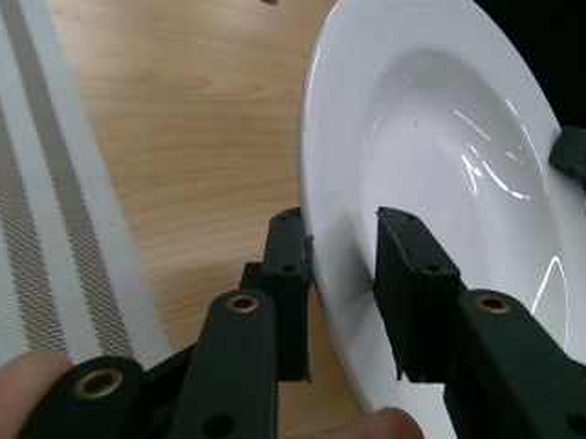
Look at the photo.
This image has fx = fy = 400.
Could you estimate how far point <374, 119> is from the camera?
Approx. 16cm

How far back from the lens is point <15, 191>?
Approx. 18cm

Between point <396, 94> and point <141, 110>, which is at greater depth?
Point <141, 110>

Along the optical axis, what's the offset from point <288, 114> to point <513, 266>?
Approx. -13cm

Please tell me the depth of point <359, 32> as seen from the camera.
Approx. 13cm

